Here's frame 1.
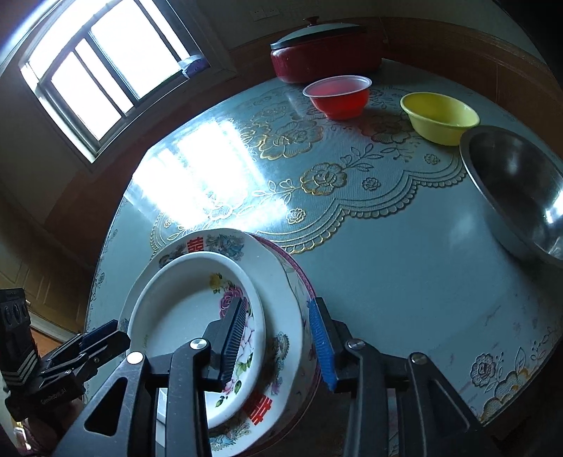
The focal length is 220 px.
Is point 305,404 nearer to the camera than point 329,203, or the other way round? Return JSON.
{"value": "point 305,404"}
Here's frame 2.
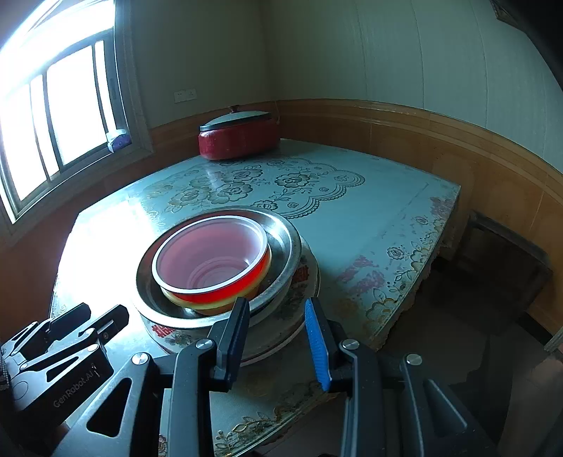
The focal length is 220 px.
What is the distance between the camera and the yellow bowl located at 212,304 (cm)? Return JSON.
{"value_cm": 15.8}
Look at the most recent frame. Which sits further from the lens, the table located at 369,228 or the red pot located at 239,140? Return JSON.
{"value": "red pot"}
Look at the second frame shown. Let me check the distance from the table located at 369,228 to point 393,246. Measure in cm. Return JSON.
{"value_cm": 5.5}
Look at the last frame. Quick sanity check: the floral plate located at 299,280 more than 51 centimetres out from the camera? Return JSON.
{"value": false}
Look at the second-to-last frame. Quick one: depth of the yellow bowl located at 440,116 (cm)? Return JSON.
{"value_cm": 21.8}
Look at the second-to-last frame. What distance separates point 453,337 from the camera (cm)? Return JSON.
{"value_cm": 11.4}
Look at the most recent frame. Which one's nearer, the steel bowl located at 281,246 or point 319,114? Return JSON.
{"value": "steel bowl located at 281,246"}
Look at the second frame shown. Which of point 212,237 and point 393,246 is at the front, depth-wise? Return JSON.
{"value": "point 212,237"}
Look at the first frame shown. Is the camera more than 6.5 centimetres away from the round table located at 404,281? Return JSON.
{"value": true}
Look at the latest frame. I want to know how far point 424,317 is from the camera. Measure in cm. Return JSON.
{"value_cm": 88.9}
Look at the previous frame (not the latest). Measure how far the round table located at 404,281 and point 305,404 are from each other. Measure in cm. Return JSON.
{"value_cm": 12.1}
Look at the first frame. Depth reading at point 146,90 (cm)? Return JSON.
{"value_cm": 101.5}
